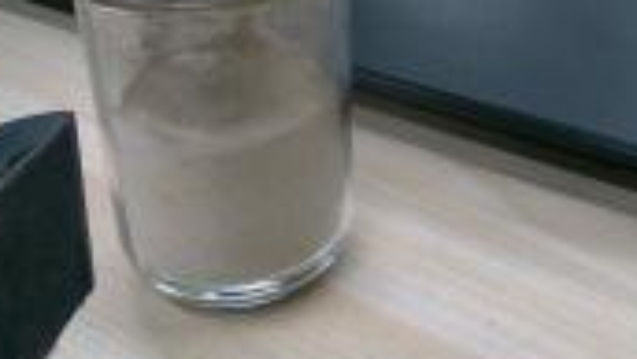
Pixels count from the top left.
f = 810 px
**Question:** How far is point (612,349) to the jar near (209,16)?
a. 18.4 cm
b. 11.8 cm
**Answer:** b. 11.8 cm

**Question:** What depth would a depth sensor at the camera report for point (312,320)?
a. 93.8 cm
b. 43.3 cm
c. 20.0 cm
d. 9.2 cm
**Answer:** c. 20.0 cm

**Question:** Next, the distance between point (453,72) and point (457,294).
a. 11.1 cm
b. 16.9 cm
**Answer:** a. 11.1 cm

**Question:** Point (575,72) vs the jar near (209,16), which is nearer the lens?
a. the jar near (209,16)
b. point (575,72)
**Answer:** a. the jar near (209,16)

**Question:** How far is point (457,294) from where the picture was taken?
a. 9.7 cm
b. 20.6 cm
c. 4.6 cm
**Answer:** b. 20.6 cm

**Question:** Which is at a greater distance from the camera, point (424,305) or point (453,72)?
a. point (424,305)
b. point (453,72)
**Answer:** b. point (453,72)

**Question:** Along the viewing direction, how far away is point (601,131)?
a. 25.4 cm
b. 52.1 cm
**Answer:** a. 25.4 cm

